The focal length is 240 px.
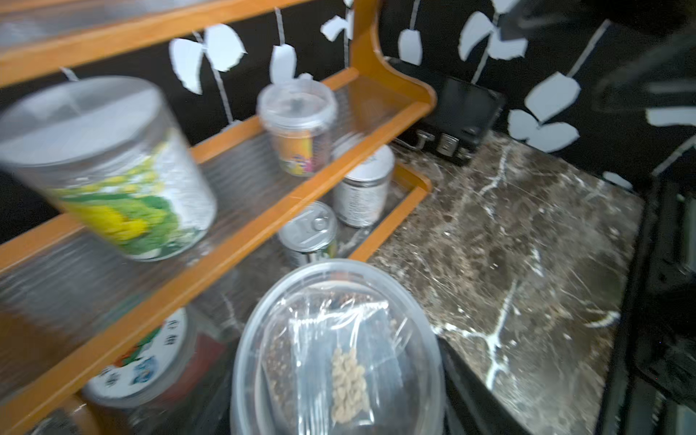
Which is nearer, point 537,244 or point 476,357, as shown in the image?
point 476,357

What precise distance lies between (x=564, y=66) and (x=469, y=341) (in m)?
0.54

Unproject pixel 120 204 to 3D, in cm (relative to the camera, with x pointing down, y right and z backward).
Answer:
(-0.4, -13.6, -14.9)

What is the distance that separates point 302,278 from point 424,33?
0.75m

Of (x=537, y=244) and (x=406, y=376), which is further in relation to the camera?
(x=537, y=244)

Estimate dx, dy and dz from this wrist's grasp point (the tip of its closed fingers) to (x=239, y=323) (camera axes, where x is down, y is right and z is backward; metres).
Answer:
(0.085, -0.131, -0.218)

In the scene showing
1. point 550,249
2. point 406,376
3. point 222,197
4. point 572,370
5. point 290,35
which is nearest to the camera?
point 406,376

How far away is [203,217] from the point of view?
0.672 feet

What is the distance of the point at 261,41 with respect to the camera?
526 millimetres

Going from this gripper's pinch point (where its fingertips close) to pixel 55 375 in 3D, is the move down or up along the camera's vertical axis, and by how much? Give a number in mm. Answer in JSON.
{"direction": "down", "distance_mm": 42}

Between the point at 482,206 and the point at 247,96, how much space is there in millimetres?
544

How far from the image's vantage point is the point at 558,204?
437mm

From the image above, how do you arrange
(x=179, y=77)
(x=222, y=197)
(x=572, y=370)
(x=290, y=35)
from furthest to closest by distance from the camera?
(x=290, y=35) → (x=179, y=77) → (x=572, y=370) → (x=222, y=197)

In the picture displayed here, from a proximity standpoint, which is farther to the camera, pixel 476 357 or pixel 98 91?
pixel 476 357

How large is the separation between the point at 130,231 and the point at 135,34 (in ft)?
0.37

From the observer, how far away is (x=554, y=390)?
27.8cm

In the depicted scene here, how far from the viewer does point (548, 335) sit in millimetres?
311

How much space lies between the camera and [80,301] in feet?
0.58

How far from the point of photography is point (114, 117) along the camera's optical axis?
14.0 cm

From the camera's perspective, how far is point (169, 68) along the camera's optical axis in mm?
433

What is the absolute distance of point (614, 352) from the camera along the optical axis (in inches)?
11.84

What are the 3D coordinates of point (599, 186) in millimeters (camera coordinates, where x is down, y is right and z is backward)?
(-44, 492, -464)

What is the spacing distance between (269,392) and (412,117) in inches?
12.32

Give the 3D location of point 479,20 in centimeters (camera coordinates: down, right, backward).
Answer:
(-39.8, 30.7, -54.4)

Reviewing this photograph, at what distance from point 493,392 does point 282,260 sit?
0.993 ft

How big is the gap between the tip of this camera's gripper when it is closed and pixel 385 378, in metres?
0.02

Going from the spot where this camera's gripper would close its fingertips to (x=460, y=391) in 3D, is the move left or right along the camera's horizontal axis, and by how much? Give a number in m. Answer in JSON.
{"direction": "right", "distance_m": 0.030}
